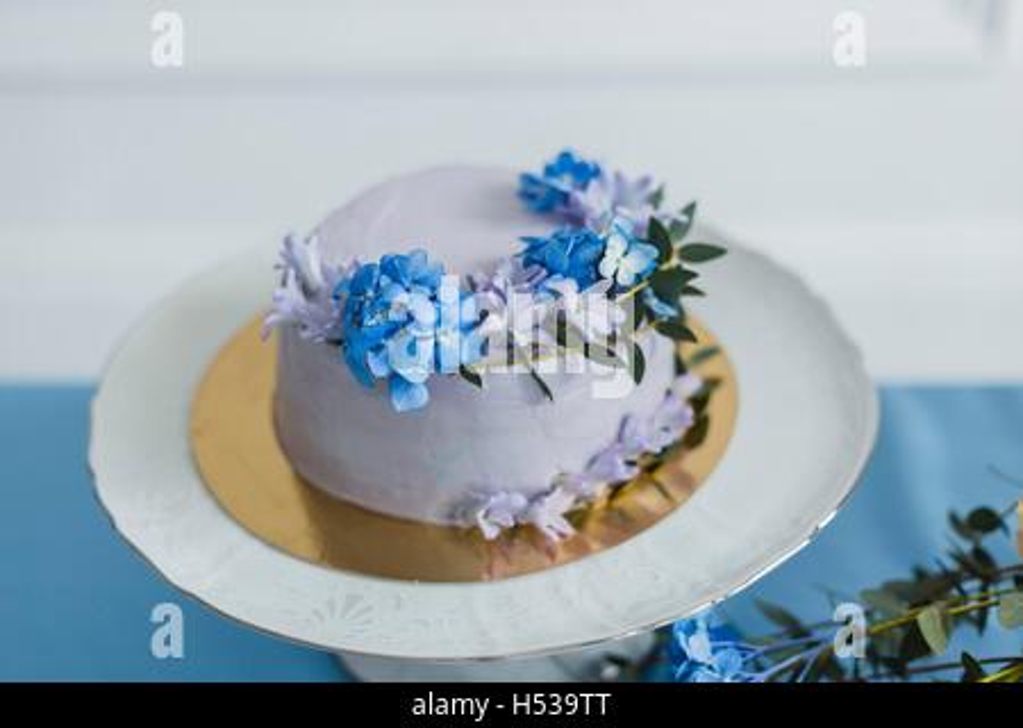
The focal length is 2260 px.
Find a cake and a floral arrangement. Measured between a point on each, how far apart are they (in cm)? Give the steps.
Cake: pixel (464, 353), depth ~ 84.1 cm
Floral arrangement: pixel (512, 299), depth ~ 85.4 cm
Gap across the image ~ 2.7 cm
Depth gap = 85.4 - 84.1 = 1.3 cm
Distance = sqrt(gap across the image**2 + depth gap**2) = sqrt(2.7**2 + 1.3**2) = 3.0 cm
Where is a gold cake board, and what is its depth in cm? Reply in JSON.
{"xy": [398, 540], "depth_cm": 90.9}
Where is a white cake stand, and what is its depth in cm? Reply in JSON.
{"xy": [526, 610], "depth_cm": 86.7}
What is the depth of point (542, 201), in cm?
93.9
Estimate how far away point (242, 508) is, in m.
0.92
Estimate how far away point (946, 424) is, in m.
1.13
